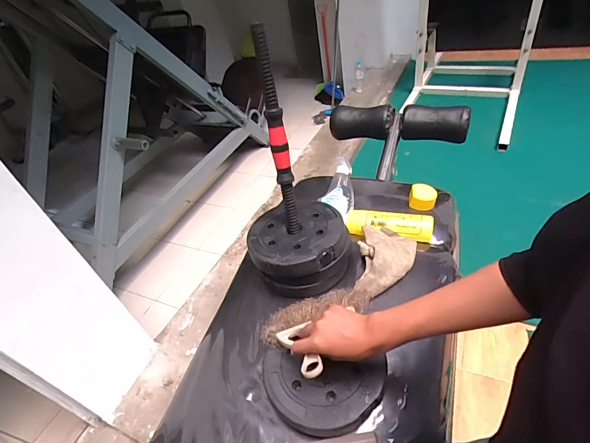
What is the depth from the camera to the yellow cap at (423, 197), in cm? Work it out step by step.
Opposite edges: (408, 197), (437, 197)
Actual size across the line of sight ≈ 7.0 cm
Size in pixels = 437 − 408 = 29 px
Focal length ≈ 360 px
Distance = focal length × actual size / size in pixels = 360 × 7.0 / 29 = 86.9 cm
